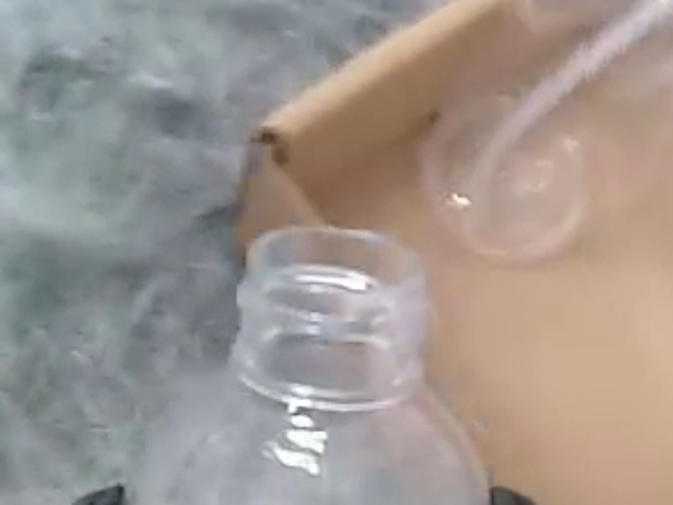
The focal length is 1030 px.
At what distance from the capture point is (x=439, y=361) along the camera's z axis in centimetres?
23.7

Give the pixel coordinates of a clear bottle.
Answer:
(327, 494)

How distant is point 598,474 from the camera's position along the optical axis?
0.771ft

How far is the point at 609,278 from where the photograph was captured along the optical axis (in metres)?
0.250

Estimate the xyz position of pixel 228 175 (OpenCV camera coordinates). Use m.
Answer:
(-0.024, -0.017, 0.232)

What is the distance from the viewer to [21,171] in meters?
0.223

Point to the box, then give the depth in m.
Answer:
(651, 382), 0.245 m

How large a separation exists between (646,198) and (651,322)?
0.102 feet

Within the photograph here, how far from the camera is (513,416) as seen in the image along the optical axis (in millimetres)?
236

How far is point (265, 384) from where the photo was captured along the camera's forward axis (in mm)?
129

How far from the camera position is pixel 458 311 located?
0.789ft

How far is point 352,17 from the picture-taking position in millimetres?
250

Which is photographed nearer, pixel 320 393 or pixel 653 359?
pixel 320 393

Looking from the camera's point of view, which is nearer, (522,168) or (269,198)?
(269,198)

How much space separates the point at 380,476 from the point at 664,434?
5.38 inches

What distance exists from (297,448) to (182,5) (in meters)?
0.143

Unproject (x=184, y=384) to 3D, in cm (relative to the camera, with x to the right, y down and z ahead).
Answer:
(-3.2, 2.8, 21.5)

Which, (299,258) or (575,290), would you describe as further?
(575,290)
